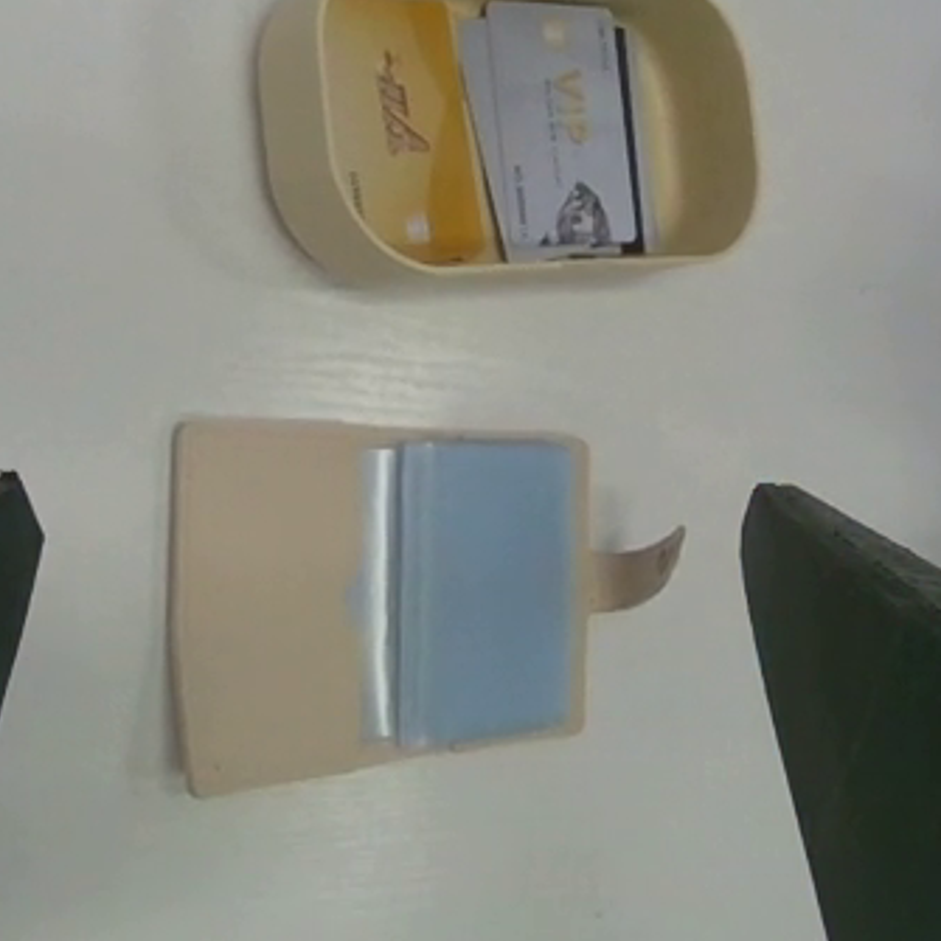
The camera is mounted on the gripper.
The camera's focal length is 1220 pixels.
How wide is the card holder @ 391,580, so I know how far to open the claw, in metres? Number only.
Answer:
0.101
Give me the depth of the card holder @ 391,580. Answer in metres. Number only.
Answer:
0.386
